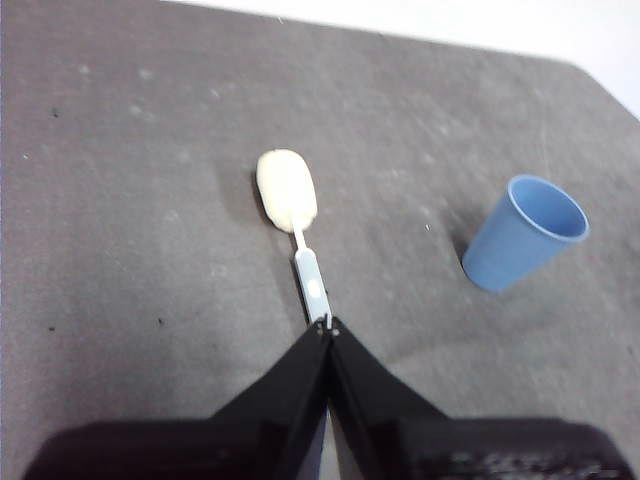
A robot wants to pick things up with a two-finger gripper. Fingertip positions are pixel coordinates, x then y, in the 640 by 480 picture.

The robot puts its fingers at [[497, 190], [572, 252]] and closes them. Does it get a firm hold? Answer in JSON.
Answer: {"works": true}

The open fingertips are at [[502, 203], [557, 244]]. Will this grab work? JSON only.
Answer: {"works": false, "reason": "too_narrow"}

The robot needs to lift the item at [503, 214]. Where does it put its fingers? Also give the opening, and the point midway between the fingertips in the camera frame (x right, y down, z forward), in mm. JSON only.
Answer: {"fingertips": [[491, 194], [569, 256]], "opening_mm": 90, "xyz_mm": [192, -15, 434]}

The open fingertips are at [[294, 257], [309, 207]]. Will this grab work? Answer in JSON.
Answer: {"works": false, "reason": "too_narrow"}

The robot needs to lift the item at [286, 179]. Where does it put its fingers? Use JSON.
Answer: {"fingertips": [[246, 196], [320, 215]]}

